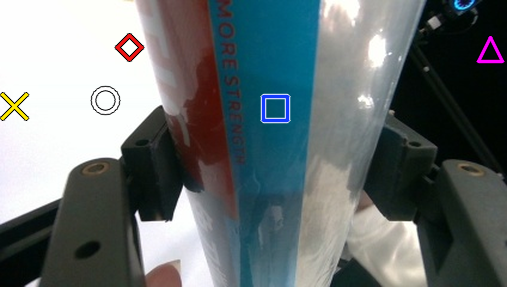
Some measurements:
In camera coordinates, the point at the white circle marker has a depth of 33.1 centimeters.
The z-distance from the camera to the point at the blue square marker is 5.8 centimeters.
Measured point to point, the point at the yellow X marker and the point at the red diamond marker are 20.2 centimeters apart.
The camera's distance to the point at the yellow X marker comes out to 25.4 centimeters.
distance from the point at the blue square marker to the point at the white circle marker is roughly 33.9 centimeters
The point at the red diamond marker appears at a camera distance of 41.4 centimeters.
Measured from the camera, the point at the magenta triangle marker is 94.8 centimeters away.
